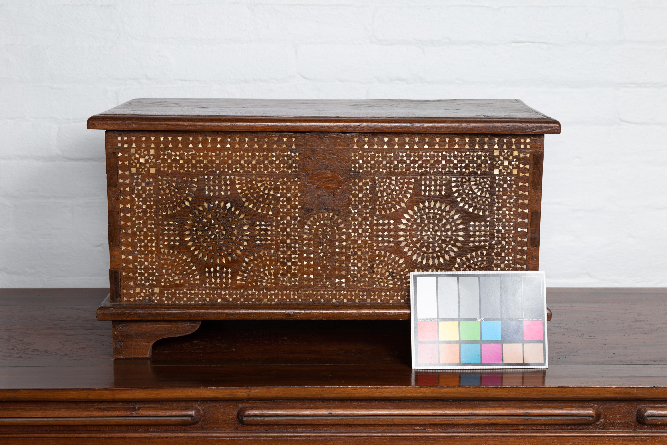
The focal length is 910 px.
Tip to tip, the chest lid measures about 2ft.
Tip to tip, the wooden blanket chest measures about 2ft.
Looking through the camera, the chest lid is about 4ft away.
